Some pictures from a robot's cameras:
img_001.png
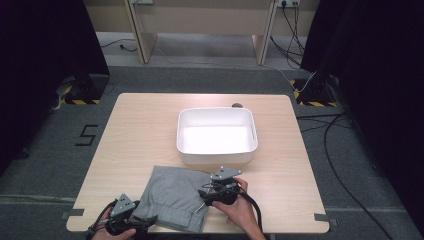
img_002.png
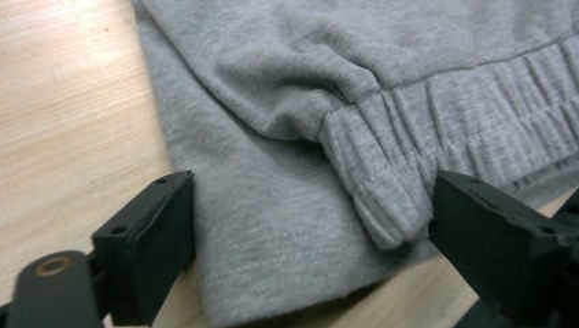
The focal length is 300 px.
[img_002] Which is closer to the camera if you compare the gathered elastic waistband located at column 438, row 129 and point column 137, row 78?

The closer one is the gathered elastic waistband located at column 438, row 129.

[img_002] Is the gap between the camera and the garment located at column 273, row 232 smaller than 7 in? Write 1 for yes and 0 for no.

1

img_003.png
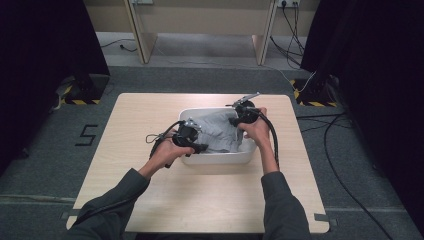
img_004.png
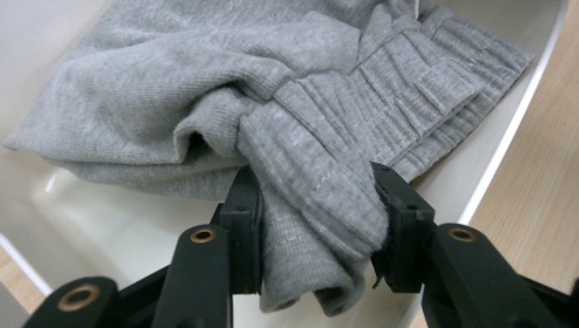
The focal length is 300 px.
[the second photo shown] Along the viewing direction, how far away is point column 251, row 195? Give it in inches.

I'd say 3.4 in.

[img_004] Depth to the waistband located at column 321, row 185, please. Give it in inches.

Estimated at 3.3 in.

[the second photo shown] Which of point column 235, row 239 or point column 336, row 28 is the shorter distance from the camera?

It's point column 235, row 239.

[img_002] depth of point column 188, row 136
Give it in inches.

Its depth is about 3.8 in.

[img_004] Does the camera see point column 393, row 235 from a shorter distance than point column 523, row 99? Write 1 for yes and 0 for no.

1

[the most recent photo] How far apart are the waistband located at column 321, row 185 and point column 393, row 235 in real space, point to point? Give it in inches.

~0.9 in

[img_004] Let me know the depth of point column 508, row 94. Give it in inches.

That's 5.0 in.

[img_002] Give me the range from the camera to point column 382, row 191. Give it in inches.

Estimated at 3.4 in.

